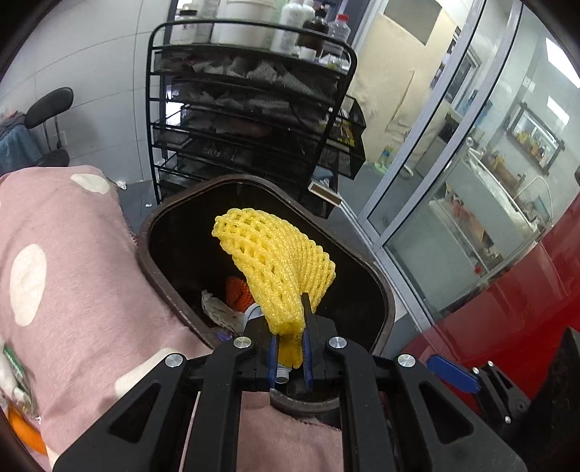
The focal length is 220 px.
- the spot at pixel column 309, row 221 distance to camera: 0.300m
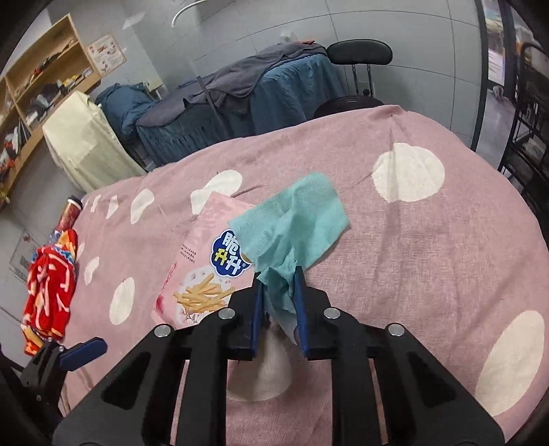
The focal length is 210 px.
- the spot at pixel column 287, row 324 distance to camera: 0.109m
